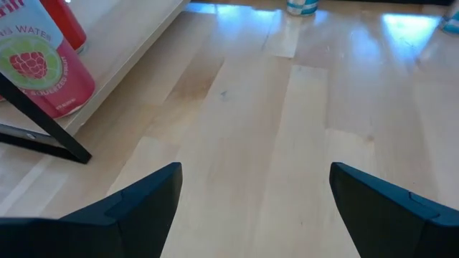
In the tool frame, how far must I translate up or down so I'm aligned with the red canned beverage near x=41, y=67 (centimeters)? Up by 4.2 centimeters
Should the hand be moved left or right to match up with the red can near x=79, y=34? Left
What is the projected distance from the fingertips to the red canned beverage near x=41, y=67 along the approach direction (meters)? About 0.081 meters
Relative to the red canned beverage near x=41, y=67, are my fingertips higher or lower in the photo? Lower
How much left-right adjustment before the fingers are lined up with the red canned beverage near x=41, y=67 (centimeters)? Left by 15.3 centimeters
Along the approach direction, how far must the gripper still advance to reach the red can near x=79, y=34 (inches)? About 7.9 inches
